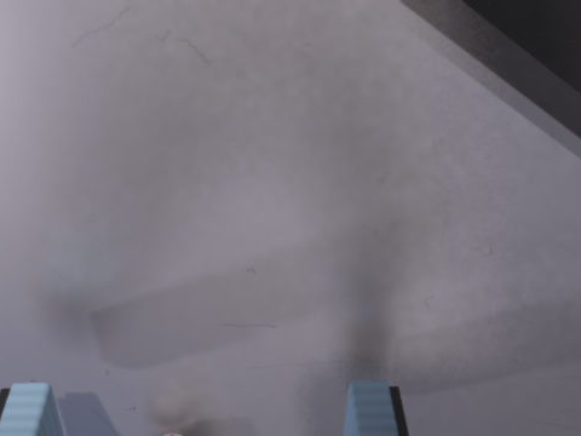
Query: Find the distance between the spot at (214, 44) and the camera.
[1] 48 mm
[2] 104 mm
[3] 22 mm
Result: [2]
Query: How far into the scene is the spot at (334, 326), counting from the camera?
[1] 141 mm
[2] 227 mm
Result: [1]
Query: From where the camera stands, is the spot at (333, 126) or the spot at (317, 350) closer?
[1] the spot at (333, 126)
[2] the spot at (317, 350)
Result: [1]
